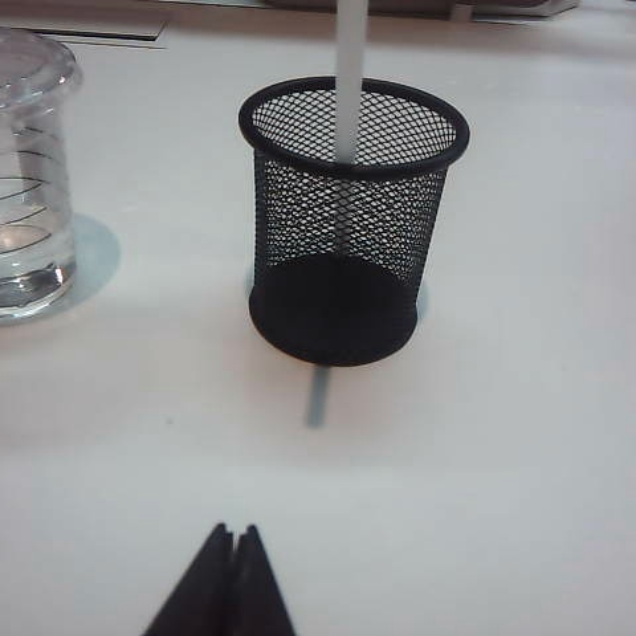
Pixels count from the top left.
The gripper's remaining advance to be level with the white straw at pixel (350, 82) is 16 cm.
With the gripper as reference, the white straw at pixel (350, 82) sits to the right.
